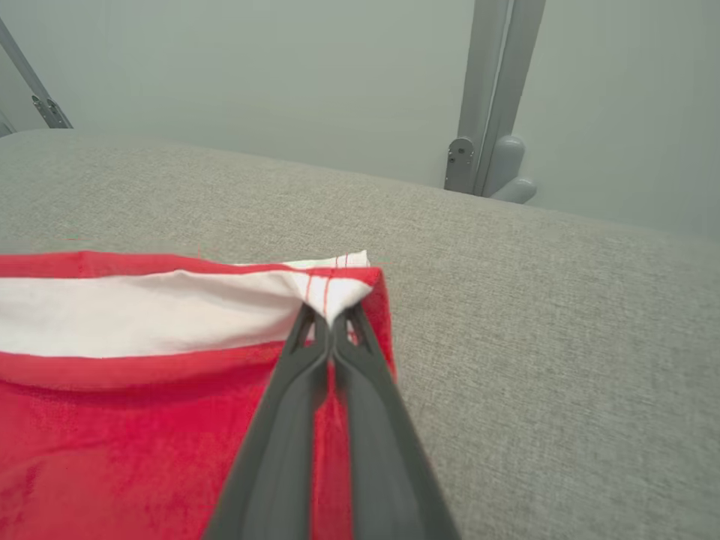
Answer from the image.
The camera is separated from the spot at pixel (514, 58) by 464 millimetres.
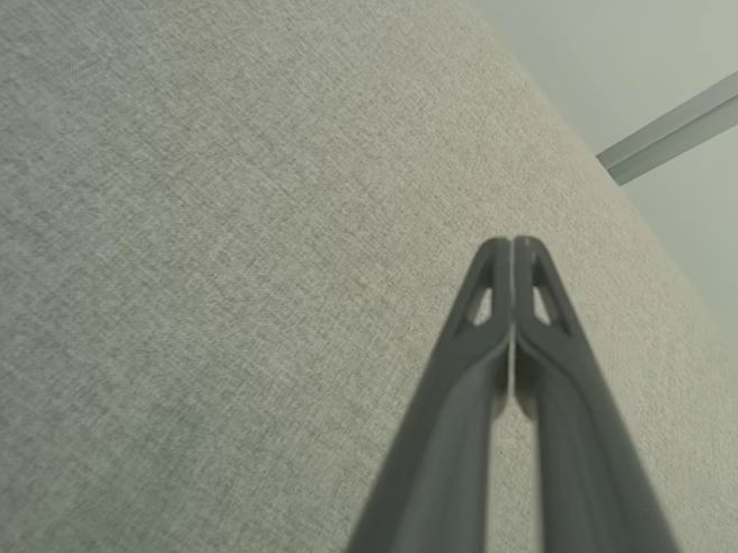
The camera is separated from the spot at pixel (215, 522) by 159 millimetres.
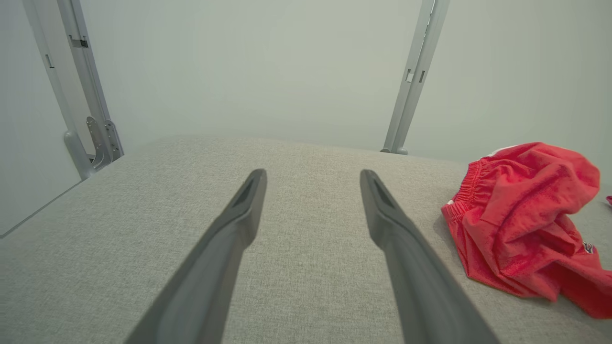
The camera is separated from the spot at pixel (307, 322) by 187 millimetres.
